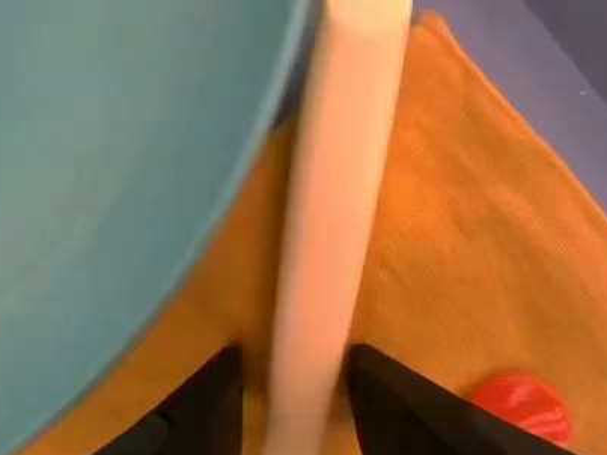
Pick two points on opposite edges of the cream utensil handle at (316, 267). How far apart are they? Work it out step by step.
Real span ≈ 1.6 cm
Edges: (281, 261), (361, 276)
Span in the image = √((361 - 281)² + (276 - 261)²) = 81 px
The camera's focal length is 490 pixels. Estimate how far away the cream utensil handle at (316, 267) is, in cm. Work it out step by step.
Distance = focal length · real span / span in the image = 490 · 1.6 / 81 = 9.7 cm
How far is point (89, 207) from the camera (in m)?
0.110
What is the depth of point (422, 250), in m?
0.104
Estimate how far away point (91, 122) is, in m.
0.110
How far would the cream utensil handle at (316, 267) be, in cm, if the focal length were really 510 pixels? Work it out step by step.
Distance = focal length · real span / span in the image = 510 · 1.6 / 81 = 10.1 cm
